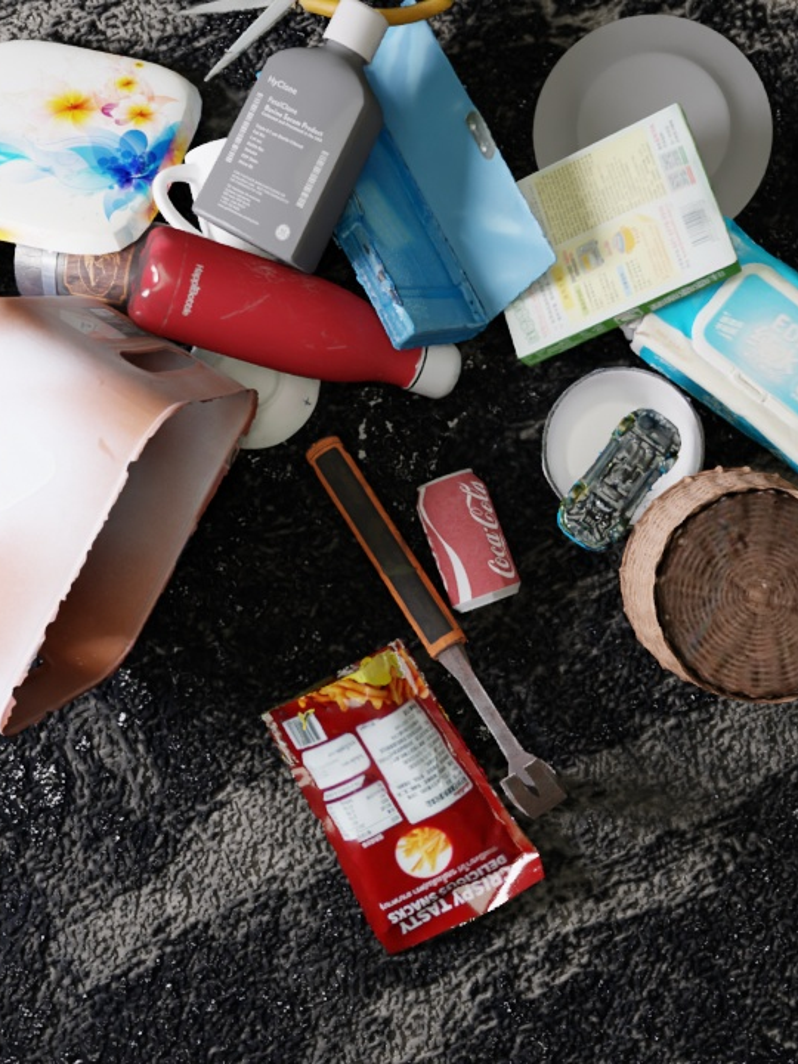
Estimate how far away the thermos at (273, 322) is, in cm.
96.0
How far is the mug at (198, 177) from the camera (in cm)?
98.4
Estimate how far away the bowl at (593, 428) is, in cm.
98.2
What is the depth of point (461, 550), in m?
0.965
